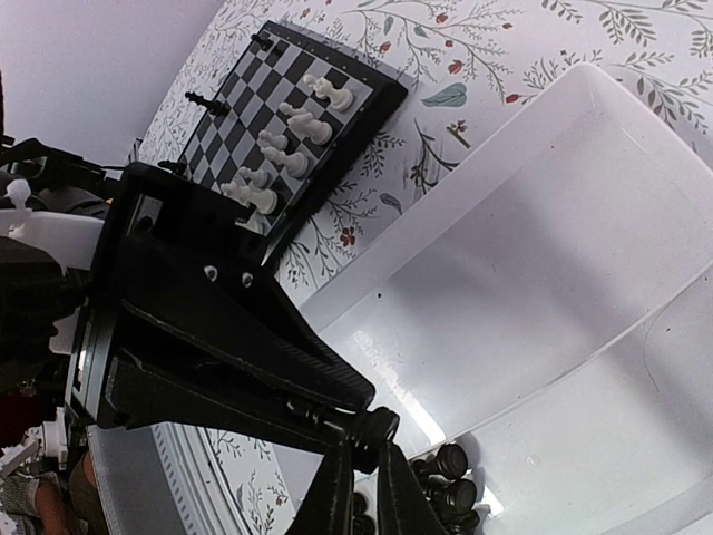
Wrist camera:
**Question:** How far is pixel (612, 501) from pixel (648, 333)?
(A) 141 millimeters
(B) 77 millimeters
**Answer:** B

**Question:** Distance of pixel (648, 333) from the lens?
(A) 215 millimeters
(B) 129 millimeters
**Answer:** B

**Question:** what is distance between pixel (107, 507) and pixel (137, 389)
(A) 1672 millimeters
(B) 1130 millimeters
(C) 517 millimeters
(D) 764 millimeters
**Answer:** D

